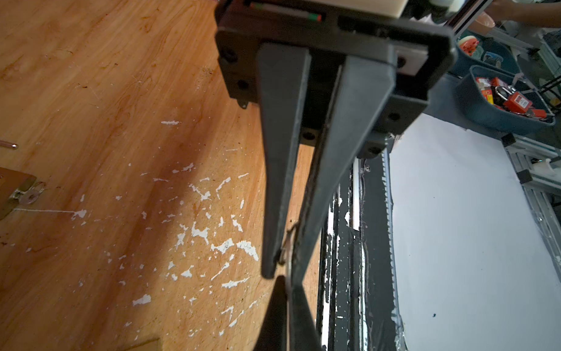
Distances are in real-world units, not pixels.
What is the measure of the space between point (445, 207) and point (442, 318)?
0.20 meters

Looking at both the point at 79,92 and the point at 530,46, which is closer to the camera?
the point at 79,92

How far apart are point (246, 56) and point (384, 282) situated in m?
0.37

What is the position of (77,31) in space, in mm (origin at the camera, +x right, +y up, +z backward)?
(-397, 263, -406)

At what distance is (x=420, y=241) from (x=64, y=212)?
562 millimetres

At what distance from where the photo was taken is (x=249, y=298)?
0.29 metres

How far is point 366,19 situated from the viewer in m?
0.08

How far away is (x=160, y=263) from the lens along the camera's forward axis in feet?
0.94

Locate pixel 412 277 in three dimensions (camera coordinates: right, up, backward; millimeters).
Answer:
(225, -162, -348)

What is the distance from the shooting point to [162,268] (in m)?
0.28

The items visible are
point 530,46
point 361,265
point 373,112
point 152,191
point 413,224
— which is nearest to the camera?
point 373,112

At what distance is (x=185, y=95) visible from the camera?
39.9 centimetres

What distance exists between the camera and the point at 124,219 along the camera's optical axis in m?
0.30

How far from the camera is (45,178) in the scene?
0.30 metres

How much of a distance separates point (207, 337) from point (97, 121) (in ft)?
1.16

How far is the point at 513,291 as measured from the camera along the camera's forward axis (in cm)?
37.7

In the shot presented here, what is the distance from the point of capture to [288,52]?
0.08m

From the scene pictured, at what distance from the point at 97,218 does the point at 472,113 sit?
843 millimetres

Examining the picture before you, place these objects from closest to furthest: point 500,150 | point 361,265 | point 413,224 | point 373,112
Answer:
1. point 373,112
2. point 361,265
3. point 413,224
4. point 500,150

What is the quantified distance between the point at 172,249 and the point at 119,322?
3.42 inches

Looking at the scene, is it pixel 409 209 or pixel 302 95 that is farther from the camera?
pixel 409 209

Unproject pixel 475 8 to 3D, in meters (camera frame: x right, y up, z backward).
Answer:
(0.516, 0.413, -0.510)

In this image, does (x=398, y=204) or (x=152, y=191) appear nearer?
(x=152, y=191)
